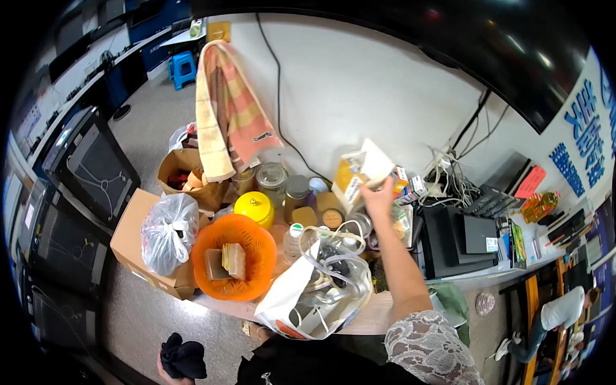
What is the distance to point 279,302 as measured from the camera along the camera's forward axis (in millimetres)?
379

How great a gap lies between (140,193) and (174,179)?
0.150 meters

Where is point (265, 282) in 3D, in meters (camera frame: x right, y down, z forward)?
(-0.119, 0.244, 0.516)

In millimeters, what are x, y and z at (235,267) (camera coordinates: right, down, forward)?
(-201, 203, 510)

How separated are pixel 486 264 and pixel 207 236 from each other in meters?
0.983

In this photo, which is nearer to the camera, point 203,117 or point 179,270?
point 203,117

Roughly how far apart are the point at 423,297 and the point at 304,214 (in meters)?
0.387

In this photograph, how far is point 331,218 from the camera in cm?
56.5

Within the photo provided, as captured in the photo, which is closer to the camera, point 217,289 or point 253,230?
point 217,289

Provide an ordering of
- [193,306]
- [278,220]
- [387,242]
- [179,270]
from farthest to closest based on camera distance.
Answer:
[193,306]
[278,220]
[179,270]
[387,242]

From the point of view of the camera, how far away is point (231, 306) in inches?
21.14

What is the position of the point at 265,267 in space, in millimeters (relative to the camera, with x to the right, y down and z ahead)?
(-126, 216, 558)

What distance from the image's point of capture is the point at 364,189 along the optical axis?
48.5 cm

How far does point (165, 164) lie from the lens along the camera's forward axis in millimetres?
606

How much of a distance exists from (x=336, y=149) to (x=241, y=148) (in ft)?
0.913

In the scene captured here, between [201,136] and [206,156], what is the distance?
2.50 inches

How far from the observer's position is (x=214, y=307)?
0.529 metres

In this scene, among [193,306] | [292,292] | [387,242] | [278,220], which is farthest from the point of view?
[193,306]

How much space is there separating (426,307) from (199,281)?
0.548m

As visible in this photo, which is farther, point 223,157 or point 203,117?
point 223,157

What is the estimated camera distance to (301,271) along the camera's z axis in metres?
0.428

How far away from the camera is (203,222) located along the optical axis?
1.910 ft

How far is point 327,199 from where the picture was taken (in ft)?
2.018
